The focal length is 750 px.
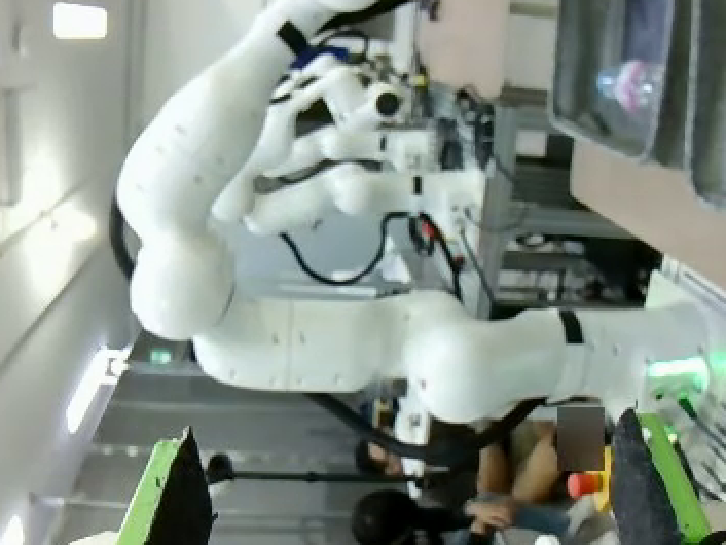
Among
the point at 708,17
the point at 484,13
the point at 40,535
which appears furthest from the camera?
the point at 40,535

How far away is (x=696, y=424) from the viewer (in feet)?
2.904

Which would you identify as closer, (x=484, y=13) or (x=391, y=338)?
(x=391, y=338)

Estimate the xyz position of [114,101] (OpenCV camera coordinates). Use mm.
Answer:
(-1741, -1186, 4987)

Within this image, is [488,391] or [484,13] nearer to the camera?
[488,391]

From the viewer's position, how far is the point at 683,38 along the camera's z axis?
2.018 feet

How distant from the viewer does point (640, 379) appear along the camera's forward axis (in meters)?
0.896

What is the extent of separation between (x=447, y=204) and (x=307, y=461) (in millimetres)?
3011

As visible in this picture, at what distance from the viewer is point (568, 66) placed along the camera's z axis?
89.8 centimetres

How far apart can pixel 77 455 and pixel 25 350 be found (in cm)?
100.5

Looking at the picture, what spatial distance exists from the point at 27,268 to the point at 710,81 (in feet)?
11.886

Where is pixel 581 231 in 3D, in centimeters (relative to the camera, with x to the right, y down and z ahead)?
(60.2, -11.2, 202.4)

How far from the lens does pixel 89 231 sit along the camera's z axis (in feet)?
15.103

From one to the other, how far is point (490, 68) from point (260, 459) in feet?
10.985

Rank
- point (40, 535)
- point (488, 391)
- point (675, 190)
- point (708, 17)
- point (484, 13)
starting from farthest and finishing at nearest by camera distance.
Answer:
point (40, 535)
point (484, 13)
point (488, 391)
point (675, 190)
point (708, 17)

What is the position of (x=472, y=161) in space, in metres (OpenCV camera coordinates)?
(0.311, -0.316, 2.120)

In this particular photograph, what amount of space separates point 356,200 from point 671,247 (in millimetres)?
1363

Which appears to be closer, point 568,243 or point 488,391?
point 488,391

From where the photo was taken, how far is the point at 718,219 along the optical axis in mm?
667

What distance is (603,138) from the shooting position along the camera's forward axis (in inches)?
32.32

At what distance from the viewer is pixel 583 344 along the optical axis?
35.27 inches

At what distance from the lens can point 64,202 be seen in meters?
4.133

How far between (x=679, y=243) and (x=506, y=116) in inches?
48.23
